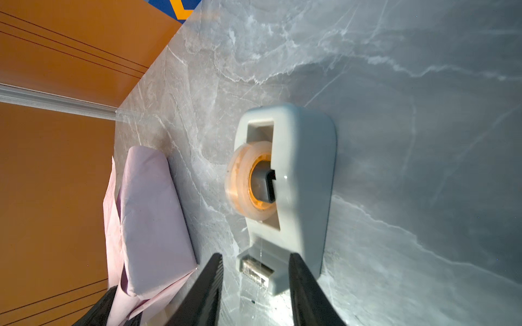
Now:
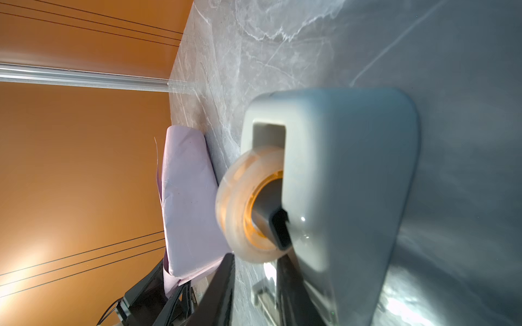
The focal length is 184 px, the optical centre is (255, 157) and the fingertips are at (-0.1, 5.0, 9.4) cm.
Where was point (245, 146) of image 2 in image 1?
[240, 142]
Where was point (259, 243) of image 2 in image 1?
[257, 203]
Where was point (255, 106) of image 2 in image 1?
[249, 113]
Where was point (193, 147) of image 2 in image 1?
[157, 167]
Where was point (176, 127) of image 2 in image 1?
[140, 148]
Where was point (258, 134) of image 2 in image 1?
[250, 133]
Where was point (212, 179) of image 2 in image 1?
[175, 198]
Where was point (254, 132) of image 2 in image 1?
[248, 131]
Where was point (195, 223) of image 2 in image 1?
[158, 240]
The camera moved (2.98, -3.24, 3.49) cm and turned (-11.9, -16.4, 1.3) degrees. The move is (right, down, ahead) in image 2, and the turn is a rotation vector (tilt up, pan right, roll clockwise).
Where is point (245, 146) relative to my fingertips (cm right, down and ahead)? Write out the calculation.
In image 1: (240, 142)
Lens distortion: small
With the camera's turn undone = (240, 142) rotated by (11.9, 16.4, -1.3) degrees = (293, 101)
Shift in x = 293 - 245 = 48 px
Pixels from centre = 293 - 255 = 38 px
Depth = (focal length × move right - pixels from centre × move ahead) / shift = (184 × 2.98 - 38 × 3.49) / 48 = (548.32 - 132.62) / 48 = 415.7 / 48 = 8.7 cm
Right of the camera = (x - centre x) × depth / focal length = (245 - 255) × 8.7 / 184 = -0.5 cm
Down from the camera = (y - centre y) × depth / focal length = (146 - 157) × 8.7 / 184 = -0.5 cm
From the fingertips = (right, down, depth) - fingertips = (-0.5, -0.5, 8.7) - (-0.1, 5.0, 9.4) = (-0.4, -5.5, -0.7) cm
Is that point where the fingertips would close? no
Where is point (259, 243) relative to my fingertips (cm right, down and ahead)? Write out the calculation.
In image 1: (257, 203)
Lens distortion: small
With the camera's turn undone = (257, 203) rotated by (11.9, 16.4, -1.3) degrees = (311, 164)
Shift in y = 164 - 243 = -79 px
Pixels from centre = 164 - 157 = 7 px
Depth = (focal length × move down - pixels from centre × move ahead) / shift = (184 × (-3.24) - 7 × 3.49) / (-79) = (-596.16 - 24.43) / (-79) = -620.59 / (-79) = 7.9 cm
Right of the camera ≈ 0.2 cm
Down from the camera ≈ 3.5 cm
From the fingertips = (right, down, depth) - fingertips = (0.2, 3.5, 7.9) - (-0.1, 5.0, 9.4) = (0.3, -1.5, -1.5) cm
Is that point where the fingertips would close? no
